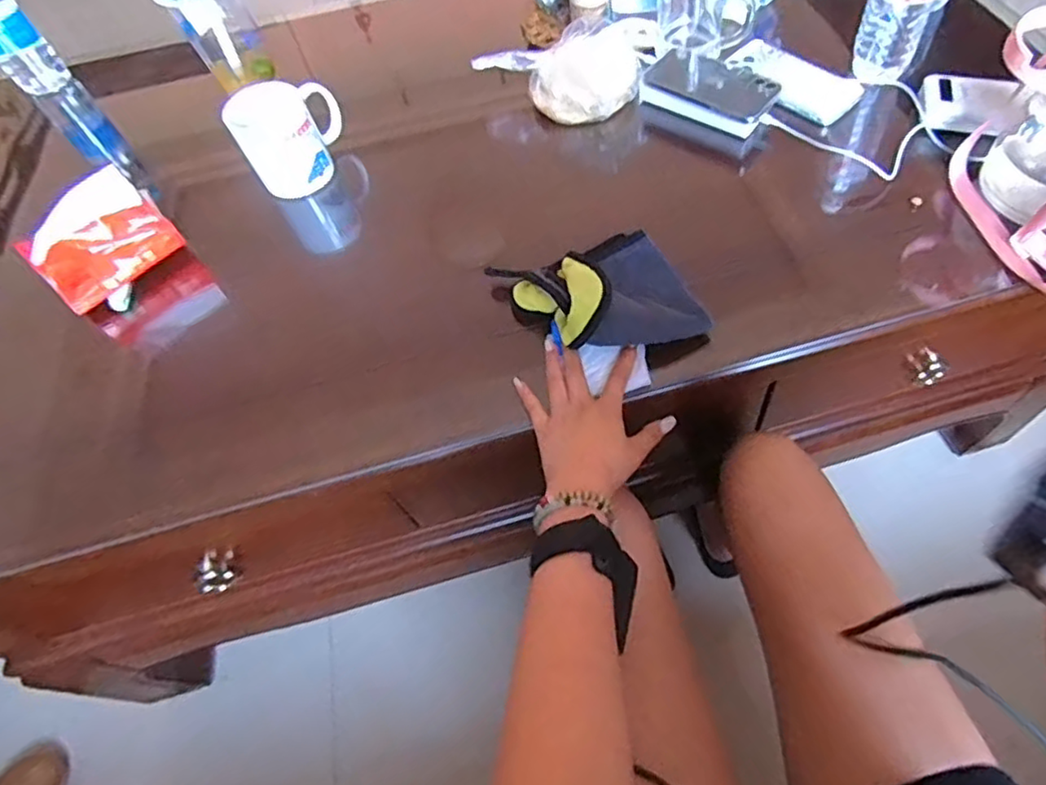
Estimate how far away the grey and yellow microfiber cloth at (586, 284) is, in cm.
59.4
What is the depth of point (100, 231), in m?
0.61
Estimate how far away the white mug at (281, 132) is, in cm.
71.6
